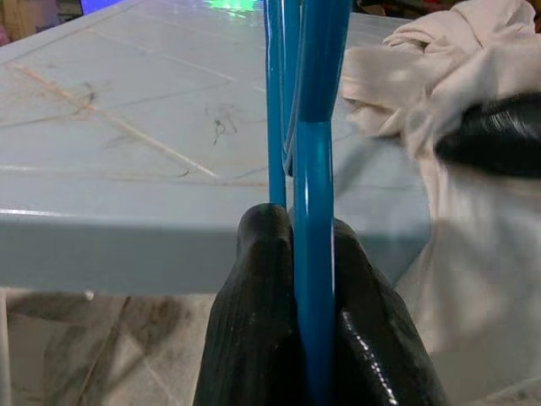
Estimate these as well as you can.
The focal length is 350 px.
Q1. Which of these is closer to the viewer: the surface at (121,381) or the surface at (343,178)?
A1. The surface at (343,178).

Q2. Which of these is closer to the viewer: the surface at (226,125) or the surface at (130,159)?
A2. The surface at (130,159).

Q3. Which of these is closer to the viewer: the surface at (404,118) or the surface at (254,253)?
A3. The surface at (254,253).

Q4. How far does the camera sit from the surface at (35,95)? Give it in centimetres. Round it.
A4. 24 cm.

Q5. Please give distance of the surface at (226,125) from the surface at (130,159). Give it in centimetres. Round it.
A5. 7 cm.

